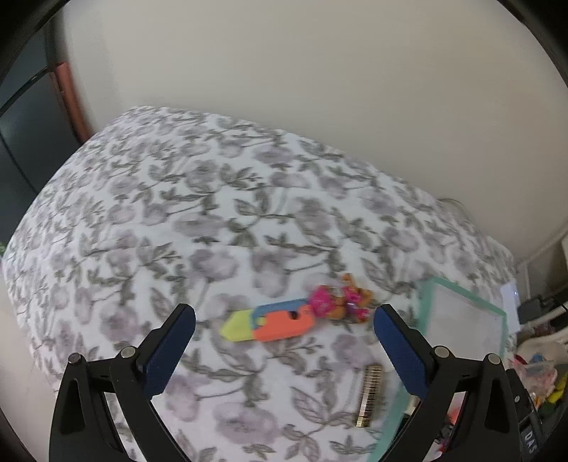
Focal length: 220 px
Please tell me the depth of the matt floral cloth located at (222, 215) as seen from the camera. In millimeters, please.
317 millimeters
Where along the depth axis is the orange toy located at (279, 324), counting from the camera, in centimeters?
23.1 centimeters
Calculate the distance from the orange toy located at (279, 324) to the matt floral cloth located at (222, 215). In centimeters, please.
18.0 centimeters
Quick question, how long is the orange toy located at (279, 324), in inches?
2.7 inches
